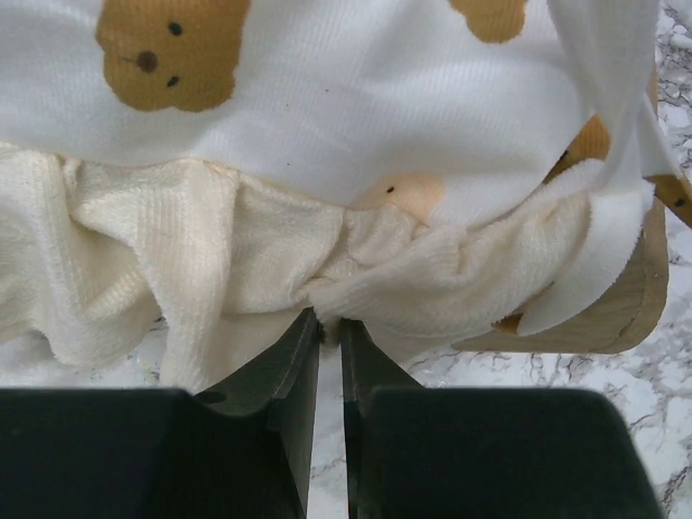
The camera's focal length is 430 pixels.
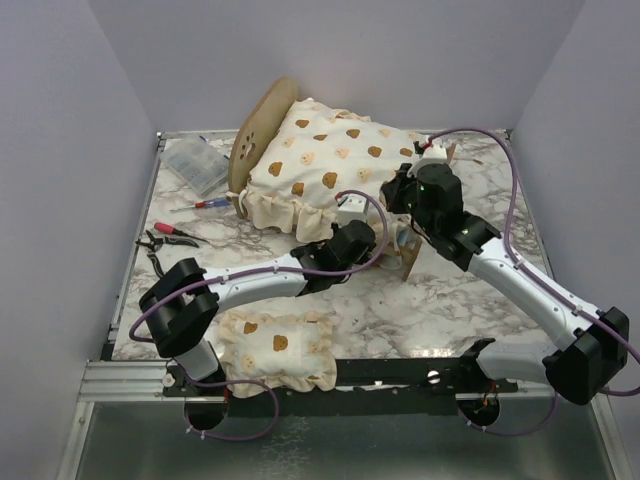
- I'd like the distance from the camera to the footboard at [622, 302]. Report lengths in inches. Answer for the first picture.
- 6.5 inches
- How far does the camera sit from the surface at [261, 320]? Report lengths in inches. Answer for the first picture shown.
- 5.8 inches
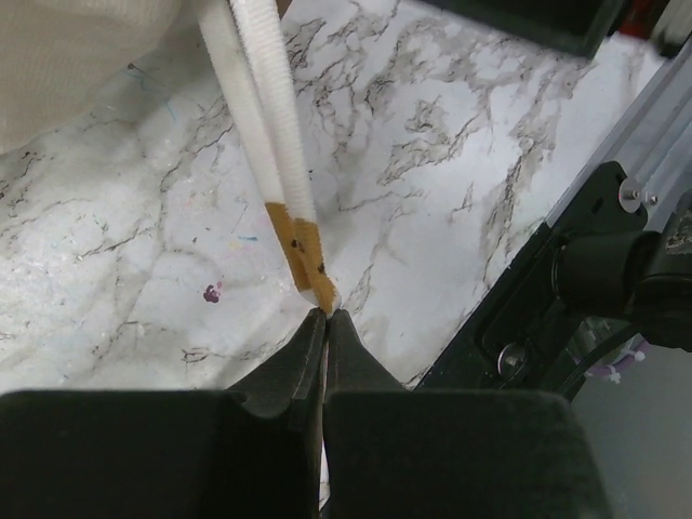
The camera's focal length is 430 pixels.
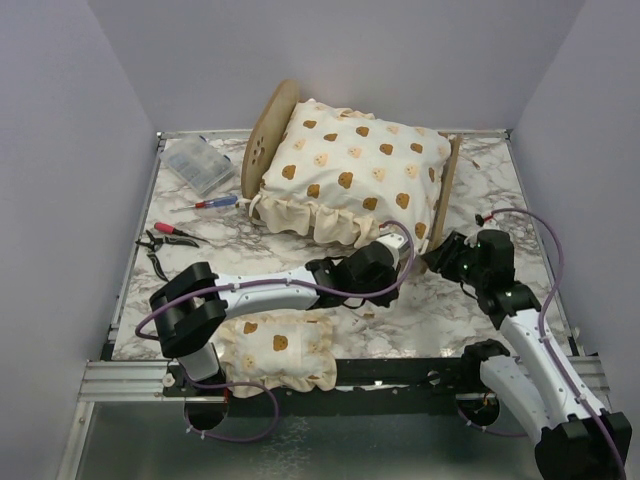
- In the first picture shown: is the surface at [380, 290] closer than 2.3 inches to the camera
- No
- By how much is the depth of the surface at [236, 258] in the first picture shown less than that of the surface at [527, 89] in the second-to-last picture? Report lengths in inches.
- 7.1 inches
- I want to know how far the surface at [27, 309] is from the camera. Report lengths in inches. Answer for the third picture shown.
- 7.6 inches
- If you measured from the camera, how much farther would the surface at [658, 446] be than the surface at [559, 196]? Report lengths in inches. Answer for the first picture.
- 8.1 inches
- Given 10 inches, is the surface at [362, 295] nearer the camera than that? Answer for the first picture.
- Yes
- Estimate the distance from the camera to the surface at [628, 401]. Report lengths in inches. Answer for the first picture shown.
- 12.9 inches
